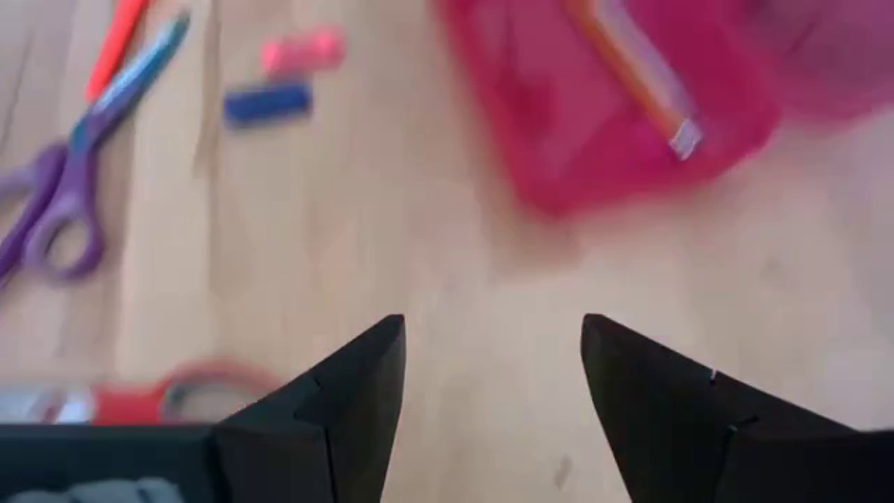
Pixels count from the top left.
Should a rope on the purple-handled scissors seen at x=57, y=180 be pulled leftwards to centre it in the frame?
No.
With a dark bar growing down from the image's top, would the orange pen seen at x=109, y=50 stay uncovered longer than the purple-handled scissors seen at x=57, y=180?
No.
